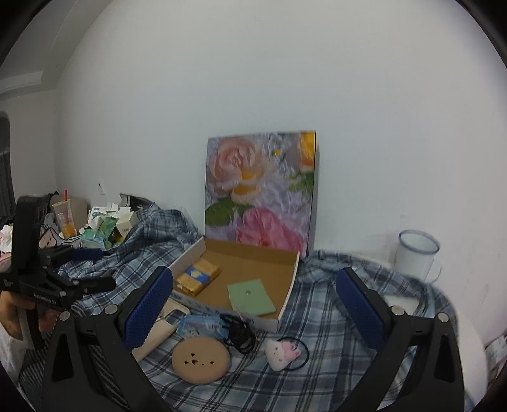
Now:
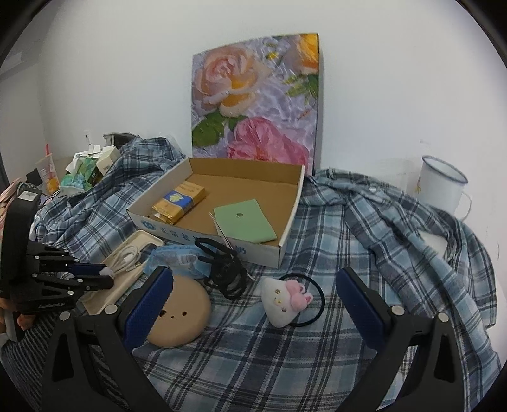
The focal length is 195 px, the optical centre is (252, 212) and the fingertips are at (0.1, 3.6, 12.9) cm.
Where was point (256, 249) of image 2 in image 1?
[261, 320]
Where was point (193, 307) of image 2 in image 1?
[217, 357]
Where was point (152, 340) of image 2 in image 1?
[186, 379]
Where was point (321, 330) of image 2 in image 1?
[306, 372]
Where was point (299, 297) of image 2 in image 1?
[290, 352]
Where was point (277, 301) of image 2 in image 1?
[276, 354]
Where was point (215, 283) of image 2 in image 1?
[231, 342]
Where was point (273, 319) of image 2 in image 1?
[273, 366]
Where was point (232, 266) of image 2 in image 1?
[245, 332]
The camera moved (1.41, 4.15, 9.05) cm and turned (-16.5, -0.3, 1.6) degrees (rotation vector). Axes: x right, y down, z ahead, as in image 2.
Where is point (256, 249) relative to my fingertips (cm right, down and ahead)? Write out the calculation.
Same point in image 1: (261, 320)
Lens distortion: too large to triangulate
Estimated depth ≈ 19.5 cm
Right of the camera = (x - centre x) · depth / focal length = (256 - 252) · 19.5 / 195 = 0.4 cm
Down from the camera = (y - centre y) · depth / focal length = (249 - 212) · 19.5 / 195 = 3.7 cm
Offset = (right, down, depth) - fingertips = (0.4, 3.7, 19.5) - (0.1, 3.6, 12.9) = (0.3, 0.1, 6.6) cm
Between the fingers? no
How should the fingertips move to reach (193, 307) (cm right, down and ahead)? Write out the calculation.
Same point in image 1: (217, 357)
Lens distortion: noticeable, but triangulation still works here
Corrected for the turn = (217, 357) rotated by (16.5, 0.3, -1.6) degrees = (226, 284)
Disparity in x = 226 - 193 = 33 px
Pixels from centre = 226 - 252 = -26 px
Depth = (focal length · move right - pixels from centre · move ahead) / disparity = (195 · 1.41 - (-26) · 9.05) / 33 = (274.95 - (-235.3)) / 33 = 510.25 / 33 = 15.5 cm
Right of the camera ≈ -5.3 cm
Down from the camera ≈ 8.6 cm
Offset = (right, down, depth) - fingertips = (-5.3, 8.6, 15.5) - (0.1, 3.6, 12.9) = (-5.4, 5.0, 2.6) cm
Between the fingers? no
